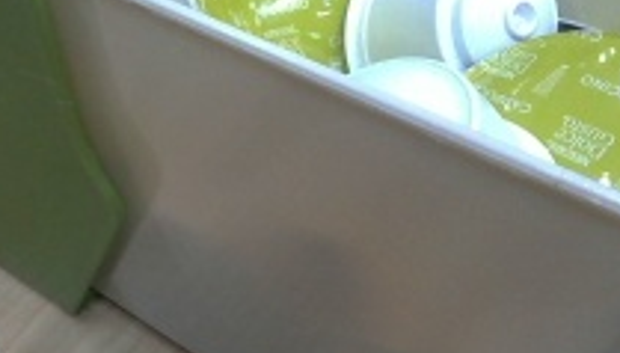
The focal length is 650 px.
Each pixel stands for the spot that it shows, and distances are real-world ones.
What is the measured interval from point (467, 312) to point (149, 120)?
61 mm

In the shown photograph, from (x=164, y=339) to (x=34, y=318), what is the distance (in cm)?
4.0

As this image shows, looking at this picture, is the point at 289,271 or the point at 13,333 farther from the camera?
the point at 13,333

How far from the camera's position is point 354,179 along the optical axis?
8.6 centimetres

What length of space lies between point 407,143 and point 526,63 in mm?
78

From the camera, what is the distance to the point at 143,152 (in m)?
0.120

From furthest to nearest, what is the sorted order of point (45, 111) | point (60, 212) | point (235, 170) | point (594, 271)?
1. point (60, 212)
2. point (45, 111)
3. point (235, 170)
4. point (594, 271)

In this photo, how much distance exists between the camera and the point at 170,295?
0.514 feet

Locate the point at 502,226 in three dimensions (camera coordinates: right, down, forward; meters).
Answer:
(0.022, 0.006, 0.078)

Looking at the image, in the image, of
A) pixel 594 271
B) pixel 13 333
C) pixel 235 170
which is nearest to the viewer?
pixel 594 271

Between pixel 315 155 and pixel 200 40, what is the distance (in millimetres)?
21

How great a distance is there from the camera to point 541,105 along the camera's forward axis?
0.452 feet

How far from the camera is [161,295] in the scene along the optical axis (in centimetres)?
16.0

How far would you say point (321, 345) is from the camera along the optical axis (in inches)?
4.84

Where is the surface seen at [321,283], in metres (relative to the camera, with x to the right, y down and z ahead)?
(0.002, 0.017, 0.105)

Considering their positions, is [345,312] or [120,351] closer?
[345,312]

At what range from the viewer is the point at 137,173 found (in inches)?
4.94

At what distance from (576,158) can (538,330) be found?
0.055 metres

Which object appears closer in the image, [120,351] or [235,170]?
[235,170]

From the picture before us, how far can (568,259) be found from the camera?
0.252ft

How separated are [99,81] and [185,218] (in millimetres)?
31

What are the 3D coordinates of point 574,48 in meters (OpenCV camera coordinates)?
(0.054, -0.026, 0.143)

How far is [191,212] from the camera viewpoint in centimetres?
11.9
